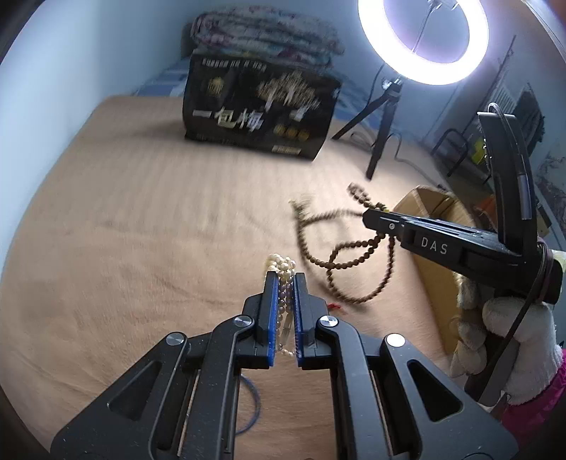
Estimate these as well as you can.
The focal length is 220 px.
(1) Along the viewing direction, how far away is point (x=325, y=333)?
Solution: 7.1 cm
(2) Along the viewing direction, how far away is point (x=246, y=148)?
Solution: 34.1 cm
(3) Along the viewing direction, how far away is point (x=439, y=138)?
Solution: 175.9 cm
